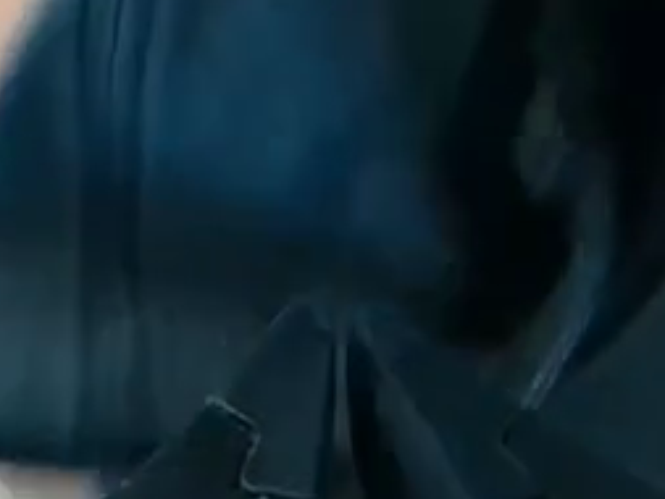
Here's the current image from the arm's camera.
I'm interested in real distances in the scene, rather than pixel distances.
d(point [603, 326], point [619, 190]): 0.030 metres
direct distance point [456, 466]–point [458, 445]: 0.004 metres
point [458, 445] compared to point [626, 340], nearer: point [458, 445]
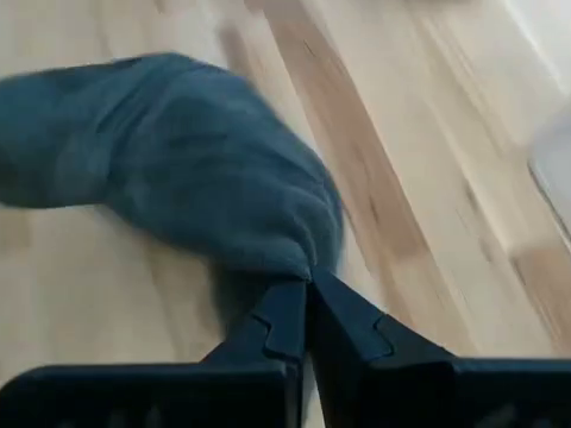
d(point [438, 159], point [397, 297]): 0.102 metres
direct distance point [507, 219]–point [107, 243]: 0.279 metres
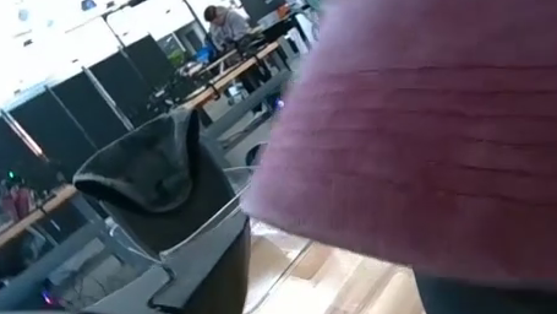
d(point [201, 23], point [17, 90]): 1.661 metres
direct distance point [92, 122]–point [20, 97]: 0.567 metres
